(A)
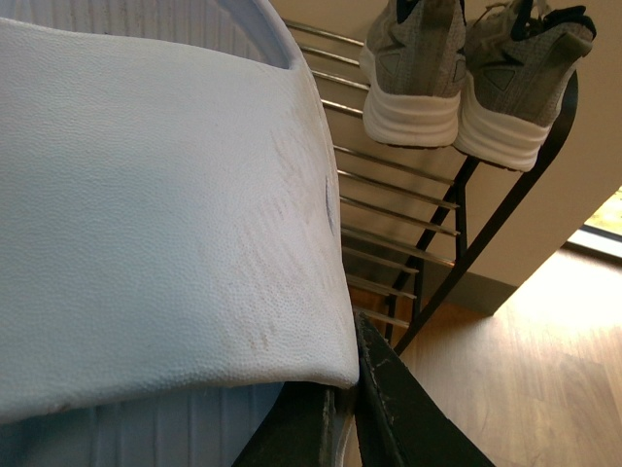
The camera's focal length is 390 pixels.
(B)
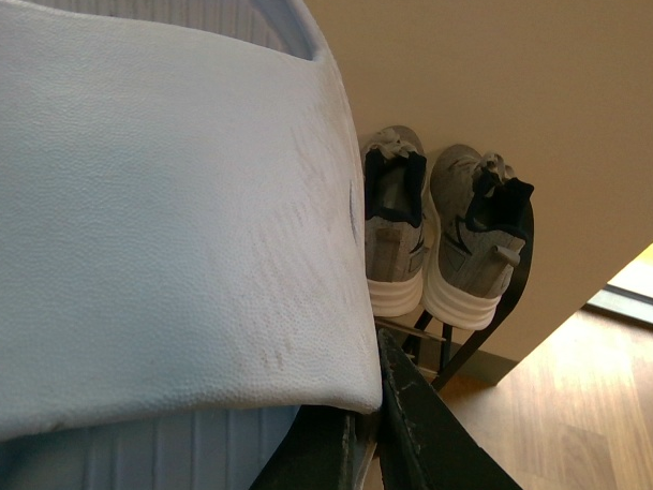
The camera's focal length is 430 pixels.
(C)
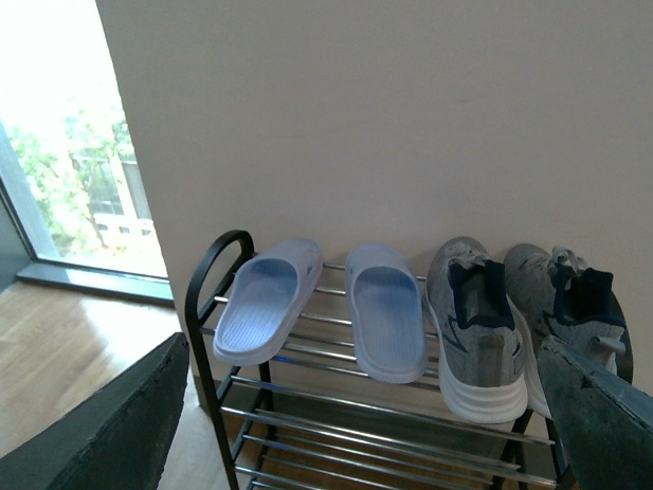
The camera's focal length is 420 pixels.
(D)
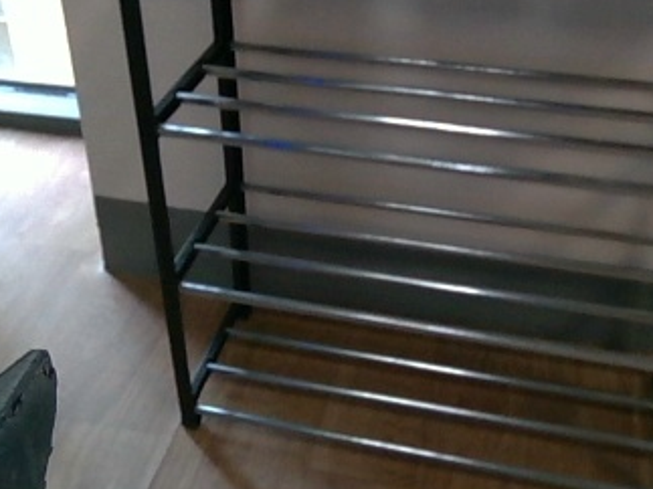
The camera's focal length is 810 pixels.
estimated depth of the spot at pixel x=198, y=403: 941 mm.
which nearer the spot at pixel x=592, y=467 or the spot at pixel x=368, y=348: The spot at pixel x=592, y=467.
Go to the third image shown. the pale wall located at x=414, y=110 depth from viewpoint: 528 mm.
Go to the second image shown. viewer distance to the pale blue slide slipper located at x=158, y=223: 63 mm.
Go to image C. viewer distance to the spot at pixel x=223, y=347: 458 mm.
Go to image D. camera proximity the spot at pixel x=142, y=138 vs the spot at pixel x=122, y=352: The spot at pixel x=142, y=138.
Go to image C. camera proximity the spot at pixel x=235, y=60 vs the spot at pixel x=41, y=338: The spot at pixel x=235, y=60.
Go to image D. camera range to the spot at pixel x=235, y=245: 1021 mm.
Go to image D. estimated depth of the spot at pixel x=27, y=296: 1158 mm.
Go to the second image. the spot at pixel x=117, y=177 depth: 64 mm.
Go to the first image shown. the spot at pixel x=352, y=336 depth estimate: 76 mm.
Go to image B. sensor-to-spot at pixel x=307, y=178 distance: 80 mm.
